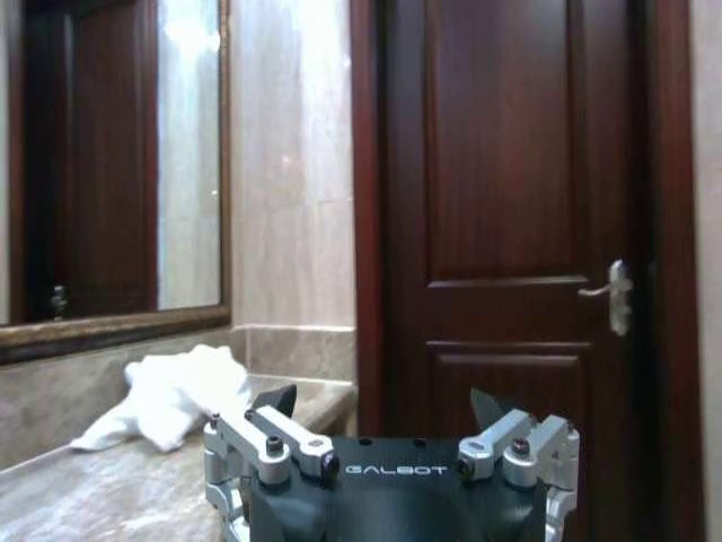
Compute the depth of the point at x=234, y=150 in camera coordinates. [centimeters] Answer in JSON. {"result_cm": 115.8}
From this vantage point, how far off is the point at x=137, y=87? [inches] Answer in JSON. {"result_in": 54.3}
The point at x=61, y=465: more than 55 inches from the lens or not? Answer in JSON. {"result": false}
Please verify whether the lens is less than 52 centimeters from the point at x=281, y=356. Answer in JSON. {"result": false}
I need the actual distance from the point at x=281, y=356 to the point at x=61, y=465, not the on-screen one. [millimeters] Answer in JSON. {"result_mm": 583}
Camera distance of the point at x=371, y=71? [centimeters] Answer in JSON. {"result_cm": 105.6}
